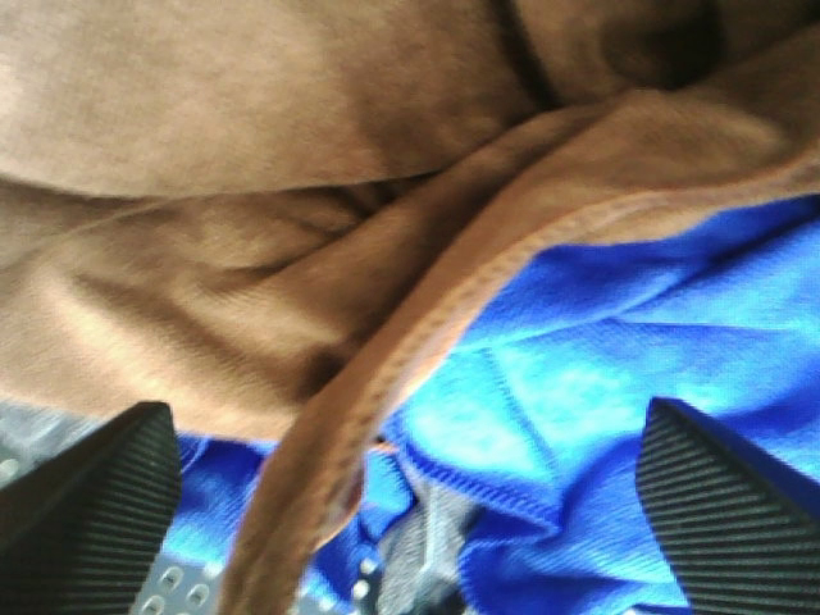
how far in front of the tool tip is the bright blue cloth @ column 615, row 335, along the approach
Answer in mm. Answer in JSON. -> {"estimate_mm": 34}
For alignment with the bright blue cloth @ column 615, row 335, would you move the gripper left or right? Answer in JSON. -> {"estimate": "right"}
